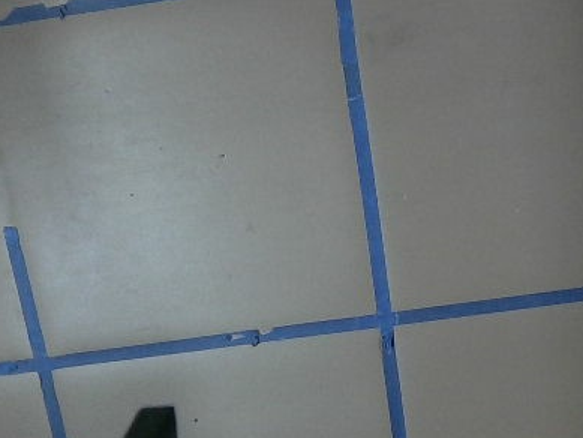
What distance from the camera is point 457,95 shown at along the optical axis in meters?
0.45

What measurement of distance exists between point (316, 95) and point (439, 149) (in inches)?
3.55

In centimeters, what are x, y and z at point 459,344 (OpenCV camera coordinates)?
(11.9, 8.9, 49.7)

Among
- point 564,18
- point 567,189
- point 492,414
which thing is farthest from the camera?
point 492,414

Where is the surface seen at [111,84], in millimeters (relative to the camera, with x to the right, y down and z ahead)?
(-120, -90, 468)

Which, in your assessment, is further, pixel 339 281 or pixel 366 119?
pixel 339 281

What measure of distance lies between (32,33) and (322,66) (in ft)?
0.63

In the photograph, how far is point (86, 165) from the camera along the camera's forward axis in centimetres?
48.4

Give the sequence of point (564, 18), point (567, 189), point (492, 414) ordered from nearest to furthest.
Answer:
point (564, 18) → point (567, 189) → point (492, 414)

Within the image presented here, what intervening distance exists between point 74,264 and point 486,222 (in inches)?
11.36

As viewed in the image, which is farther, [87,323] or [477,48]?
[87,323]

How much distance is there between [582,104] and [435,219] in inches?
4.86

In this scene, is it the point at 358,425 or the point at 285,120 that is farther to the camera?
the point at 358,425

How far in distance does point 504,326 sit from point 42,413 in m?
0.34

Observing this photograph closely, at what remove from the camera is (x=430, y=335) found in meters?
0.50

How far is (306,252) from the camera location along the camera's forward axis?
0.49m

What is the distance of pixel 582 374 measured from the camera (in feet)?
1.63

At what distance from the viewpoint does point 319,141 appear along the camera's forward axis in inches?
18.38

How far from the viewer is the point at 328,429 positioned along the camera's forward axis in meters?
0.52

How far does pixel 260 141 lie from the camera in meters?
0.47

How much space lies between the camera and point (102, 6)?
0.46 meters

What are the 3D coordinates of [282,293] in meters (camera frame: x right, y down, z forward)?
(-0.006, 0.052, 0.497)
